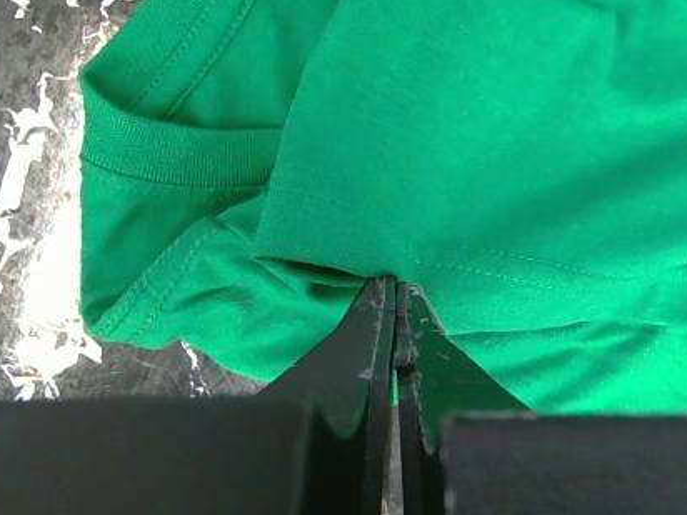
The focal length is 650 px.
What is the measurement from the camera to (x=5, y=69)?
18.4 centimetres

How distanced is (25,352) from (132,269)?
4.8cm

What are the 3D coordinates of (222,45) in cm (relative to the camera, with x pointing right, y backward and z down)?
(-3.4, -18.4, -6.0)

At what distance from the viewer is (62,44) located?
7.23 inches

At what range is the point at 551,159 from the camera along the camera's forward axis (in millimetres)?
195

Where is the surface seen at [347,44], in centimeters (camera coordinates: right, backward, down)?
(0.1, -17.4, -5.8)

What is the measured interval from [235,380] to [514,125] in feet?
0.400

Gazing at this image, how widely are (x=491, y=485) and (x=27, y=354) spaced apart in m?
0.206

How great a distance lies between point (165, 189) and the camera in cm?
18.9

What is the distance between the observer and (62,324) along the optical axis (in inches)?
8.21

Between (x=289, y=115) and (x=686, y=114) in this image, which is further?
(x=686, y=114)

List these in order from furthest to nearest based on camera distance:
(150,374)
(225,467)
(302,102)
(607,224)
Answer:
(150,374) > (607,224) > (302,102) > (225,467)

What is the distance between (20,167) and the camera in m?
0.193

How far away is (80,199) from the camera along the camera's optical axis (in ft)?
0.647

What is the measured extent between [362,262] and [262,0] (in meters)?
0.079

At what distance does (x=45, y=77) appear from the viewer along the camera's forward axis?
18.6cm

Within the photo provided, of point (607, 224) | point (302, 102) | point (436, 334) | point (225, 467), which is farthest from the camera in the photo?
point (607, 224)

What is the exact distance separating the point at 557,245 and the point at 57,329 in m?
0.155

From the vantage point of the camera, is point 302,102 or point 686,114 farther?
point 686,114

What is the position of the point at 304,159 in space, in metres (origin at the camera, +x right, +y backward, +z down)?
(-0.010, -0.176, -0.027)

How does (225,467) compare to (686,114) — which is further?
(686,114)

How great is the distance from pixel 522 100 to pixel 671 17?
55 mm

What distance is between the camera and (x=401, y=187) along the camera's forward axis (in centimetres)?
18.3
